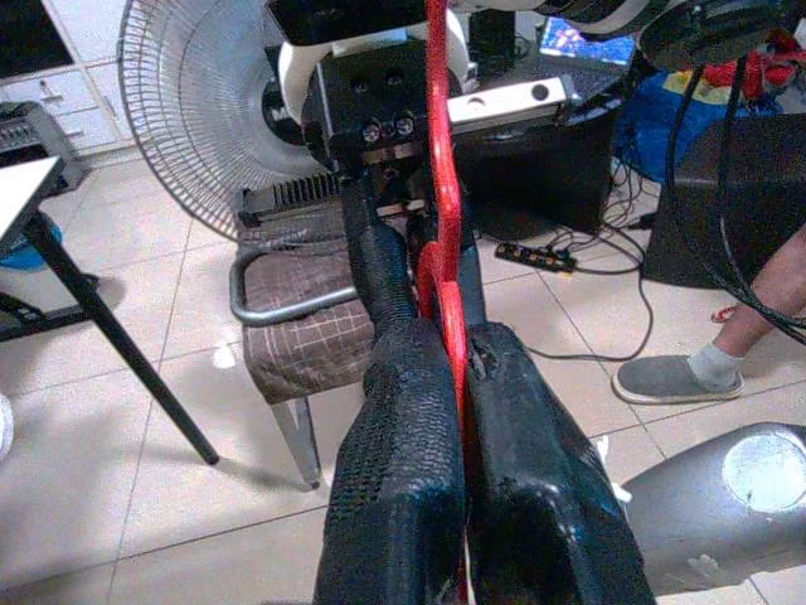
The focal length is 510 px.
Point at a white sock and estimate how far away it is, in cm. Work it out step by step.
Location: (714, 368)
Opposite edges: (704, 386), (721, 350)
Span in pixels = √((721 - 704)² + (386 - 350)²) = 40 px
Physical span ≈ 9.0 cm
Distance from the camera = focal length × physical span / span in pixels = 510 × 9.0 / 40 = 114.8 cm
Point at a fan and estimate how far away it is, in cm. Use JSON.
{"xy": [197, 74], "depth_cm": 62.3}
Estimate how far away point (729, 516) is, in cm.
29.4
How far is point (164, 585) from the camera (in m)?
0.928
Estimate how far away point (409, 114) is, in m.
0.151
